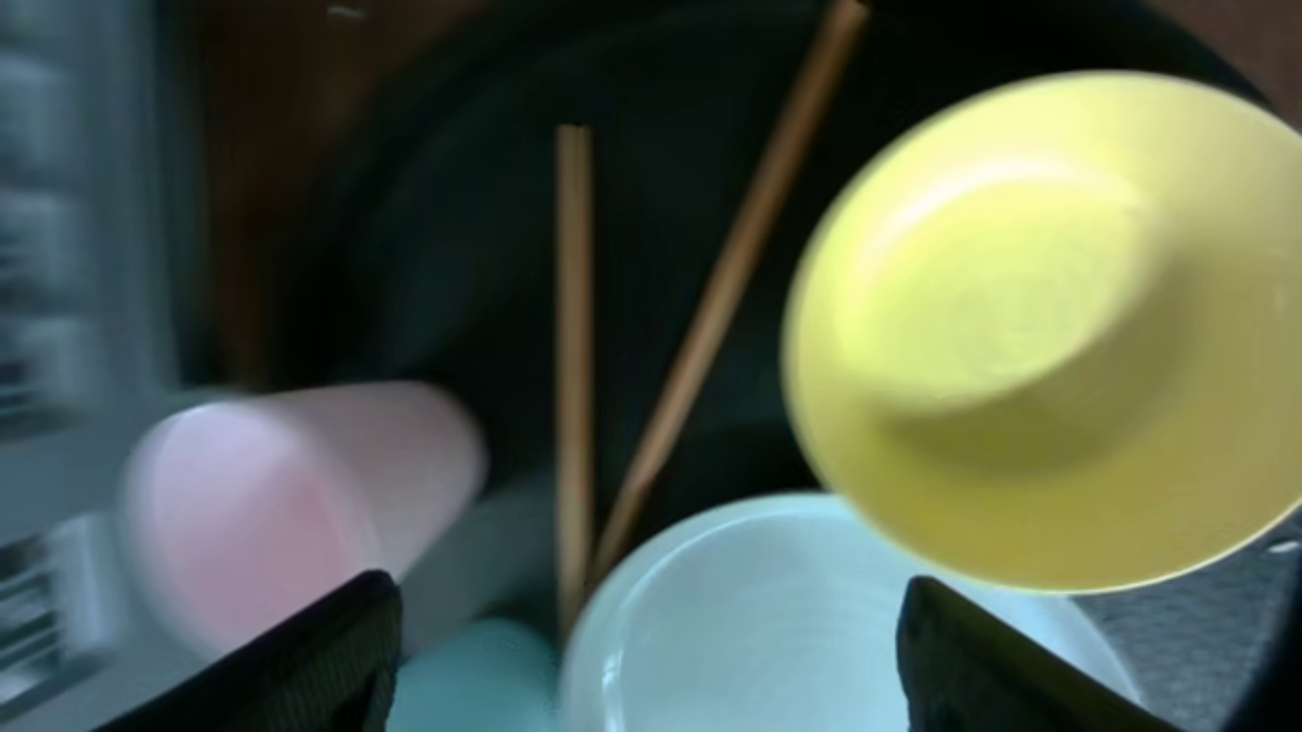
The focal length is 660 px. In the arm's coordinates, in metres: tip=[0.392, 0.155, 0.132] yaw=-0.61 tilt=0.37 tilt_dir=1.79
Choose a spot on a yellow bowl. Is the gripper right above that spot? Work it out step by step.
Yellow bowl: pixel (1042, 342)
Spot straight below the gripper: (756, 401)
Error right in the image ≈ 0.082 m
Error up in the image ≈ 0.024 m
Image right, in the arm's axes = (cos(yaw), sin(yaw)) = (cos(-0.61), sin(-0.61)) = (0.820, -0.573)
Image up, in the arm's axes = (-sin(yaw), cos(yaw)) = (0.573, 0.820)
Move = error right × image right + error up × image up = 0.082 × (0.820, -0.573) + 0.024 × (0.573, 0.820) = (0.081, -0.027) m
Goal = tip + move = (0.392, 0.155) + (0.081, -0.027) = (0.473, 0.128) m
Distance to move = √(0.081² + (-0.027)²) = 0.085 m
Lined up (within 0.02 m)? 0.085 ≥ 0.02, so no
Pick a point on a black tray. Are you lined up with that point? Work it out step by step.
Black tray: pixel (418, 277)
Spot straight below the gripper: (756, 401)
Error right in the image ≈ -0.128 m
Error up in the image ≈ 0.038 m
Image right, in the arm's axes = (cos(yaw), sin(yaw)) = (cos(-0.61), sin(-0.61)) = (0.820, -0.573)
Image up, in the arm's axes = (-sin(yaw), cos(yaw)) = (0.573, 0.820)
Move = error right × image right + error up × image up = -0.128 × (0.820, -0.573) + 0.038 × (0.573, 0.820) = (-0.083, 0.105) m
Goal = tip + move = (0.392, 0.155) + (-0.083, 0.105) = (0.309, 0.260) m
Distance to move = √((-0.083)² + 0.105²) = 0.134 m
Lined up (within 0.02 m)? 0.134 ≥ 0.02, so no
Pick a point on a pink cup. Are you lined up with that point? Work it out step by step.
Pink cup: pixel (300, 489)
Spot straight below the gripper: (756, 401)
Error right in the image ≈ -0.114 m
Error up in the image ≈ -0.015 m
Image right, in the arm's axes = (cos(yaw), sin(yaw)) = (cos(-0.61), sin(-0.61)) = (0.820, -0.573)
Image up, in the arm's axes = (-sin(yaw), cos(yaw)) = (0.573, 0.820)
Move = error right × image right + error up × image up = -0.114 × (0.820, -0.573) + (-0.015) × (0.573, 0.820) = (-0.102, 0.053) m
Goal = tip + move = (0.392, 0.155) + (-0.102, 0.053) = (0.290, 0.208) m
Distance to move = √((-0.102)² + 0.053²) = 0.115 m
Lined up (within 0.02 m)? 0.115 ≥ 0.02, so no
